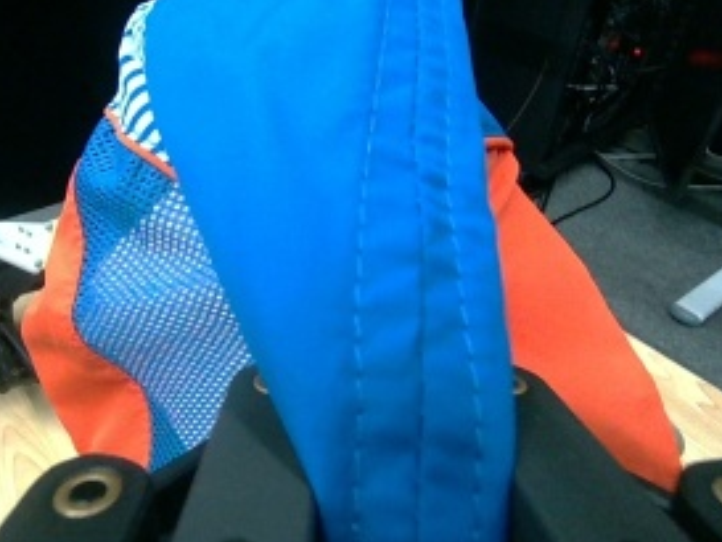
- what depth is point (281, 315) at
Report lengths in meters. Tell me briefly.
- Point (281, 315) appears at a camera distance of 0.070 meters.
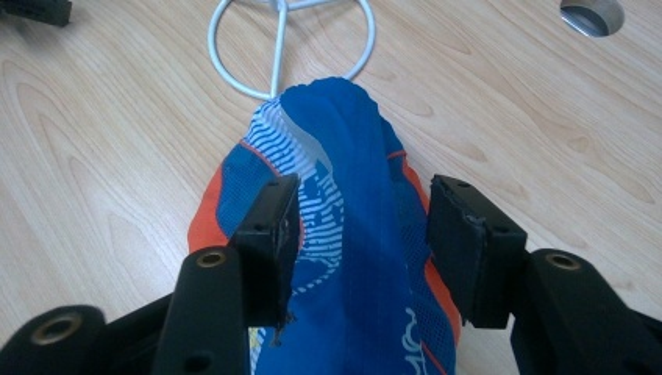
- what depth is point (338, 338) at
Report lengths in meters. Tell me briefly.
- Point (338, 338) appears at a camera distance of 0.115 meters.
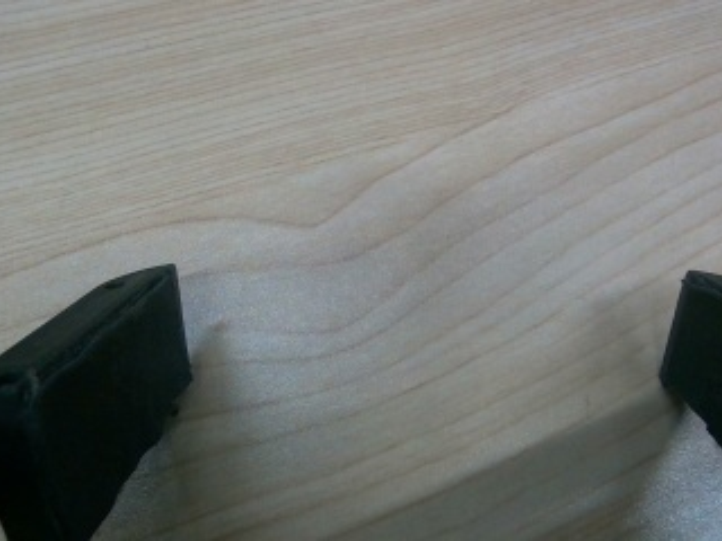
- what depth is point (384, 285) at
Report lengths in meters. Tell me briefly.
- Point (384, 285) appears at a camera distance of 0.101 meters.
